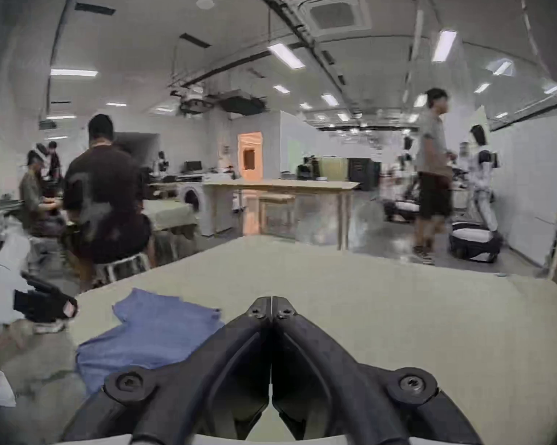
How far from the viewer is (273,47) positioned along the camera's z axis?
3.033 metres

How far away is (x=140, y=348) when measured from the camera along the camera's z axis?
39.2 centimetres

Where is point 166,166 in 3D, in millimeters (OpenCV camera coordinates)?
(-3292, -1628, 5331)

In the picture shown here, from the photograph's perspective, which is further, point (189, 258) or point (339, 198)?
point (339, 198)

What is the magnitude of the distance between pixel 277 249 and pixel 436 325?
84.0cm

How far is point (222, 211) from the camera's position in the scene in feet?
9.050

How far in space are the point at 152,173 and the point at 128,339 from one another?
20.062ft

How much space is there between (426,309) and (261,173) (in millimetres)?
7382

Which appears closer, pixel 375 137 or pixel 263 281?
pixel 263 281

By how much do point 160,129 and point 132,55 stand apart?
9.053 feet

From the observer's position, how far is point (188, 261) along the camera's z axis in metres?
0.961

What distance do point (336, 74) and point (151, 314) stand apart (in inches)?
362.70

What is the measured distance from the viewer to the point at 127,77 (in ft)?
13.858

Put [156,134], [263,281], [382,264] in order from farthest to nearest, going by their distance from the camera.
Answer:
[156,134] > [382,264] > [263,281]

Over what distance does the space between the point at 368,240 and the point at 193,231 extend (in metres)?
2.188

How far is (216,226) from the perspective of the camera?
8.826ft

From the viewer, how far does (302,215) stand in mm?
4151

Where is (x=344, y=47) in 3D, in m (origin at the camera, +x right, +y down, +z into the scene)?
(2.189, -5.565, 4.799)

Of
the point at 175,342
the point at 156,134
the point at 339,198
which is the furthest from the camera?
the point at 156,134

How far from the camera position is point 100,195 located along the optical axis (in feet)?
2.504

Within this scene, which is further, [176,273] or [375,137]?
[375,137]

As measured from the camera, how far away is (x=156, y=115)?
5.465m

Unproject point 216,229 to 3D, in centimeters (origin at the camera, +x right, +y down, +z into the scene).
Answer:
(-83.3, 10.5, 270.3)
